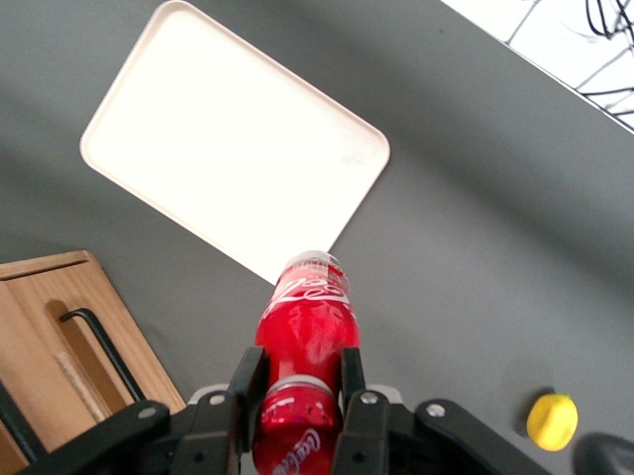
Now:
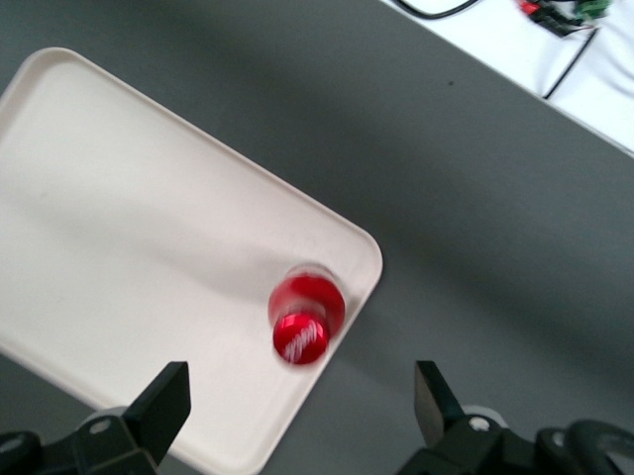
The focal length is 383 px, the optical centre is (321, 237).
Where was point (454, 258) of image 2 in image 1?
[437, 152]
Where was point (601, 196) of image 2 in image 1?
[541, 112]
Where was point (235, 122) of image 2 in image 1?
[294, 54]
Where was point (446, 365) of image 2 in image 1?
[428, 223]
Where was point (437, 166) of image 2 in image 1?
[429, 88]
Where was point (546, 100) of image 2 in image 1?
[507, 43]
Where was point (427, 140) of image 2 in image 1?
[423, 69]
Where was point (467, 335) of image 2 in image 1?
[443, 204]
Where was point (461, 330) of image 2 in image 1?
[439, 200]
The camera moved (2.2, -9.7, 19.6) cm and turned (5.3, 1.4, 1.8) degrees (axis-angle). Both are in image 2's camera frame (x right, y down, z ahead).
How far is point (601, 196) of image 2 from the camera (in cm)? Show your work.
In image 1: (541, 112)
Lens distortion: small
Without the rotation = (541, 112) rotated by (-5.3, -1.4, -1.8) degrees = (520, 145)
Shift in x = 520 - 601 = -81 px
Pixels from centre = 520 - 321 = 199 px
Depth = (focal length * move right - pixels from centre * move ahead) / shift = (383 * 2.2 - 199 * 19.6) / (-81) = (842.6 - 3900.4) / (-81) = -3057.8 / (-81) = 37.8 cm
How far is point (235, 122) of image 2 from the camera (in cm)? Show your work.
In image 1: (294, 54)
Lens distortion: small
Without the rotation = (294, 54) rotated by (-5.3, -1.4, -1.8) degrees = (281, 96)
Shift in x = 281 - 235 = 46 px
Pixels from centre = 281 - 321 = -40 px
Depth = (focal length * move right - pixels from centre * move ahead) / shift = (383 * 2.2 - (-40) * 19.6) / 46 = (842.6 - (-784)) / 46 = 1626.6 / 46 = 35.4 cm
